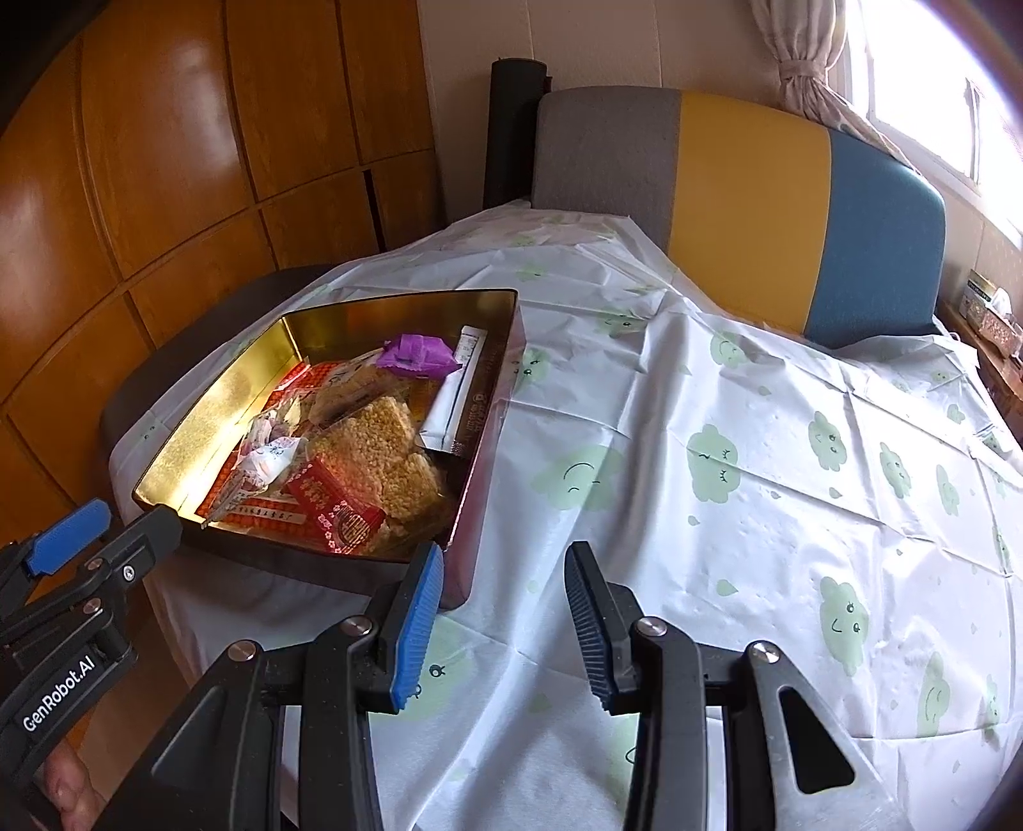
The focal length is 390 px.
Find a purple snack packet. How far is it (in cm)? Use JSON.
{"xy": [413, 356], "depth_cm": 25.5}
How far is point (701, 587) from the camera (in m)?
0.19
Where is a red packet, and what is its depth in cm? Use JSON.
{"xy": [346, 520], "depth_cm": 18.8}
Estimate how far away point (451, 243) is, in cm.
64.9
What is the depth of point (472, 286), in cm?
47.6
